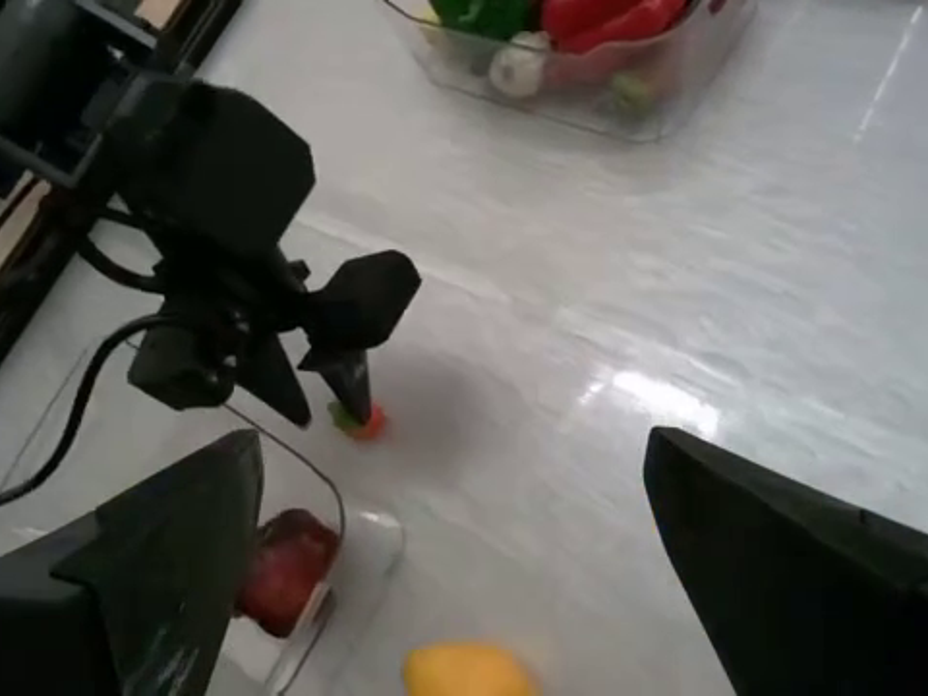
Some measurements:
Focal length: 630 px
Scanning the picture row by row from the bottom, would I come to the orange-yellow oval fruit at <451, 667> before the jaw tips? yes
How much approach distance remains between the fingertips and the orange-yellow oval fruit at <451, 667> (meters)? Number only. 0.164
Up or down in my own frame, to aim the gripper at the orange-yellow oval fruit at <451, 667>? down
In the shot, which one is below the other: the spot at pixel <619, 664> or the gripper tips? the spot at pixel <619, 664>
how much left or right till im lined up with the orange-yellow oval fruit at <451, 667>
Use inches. right 0.9
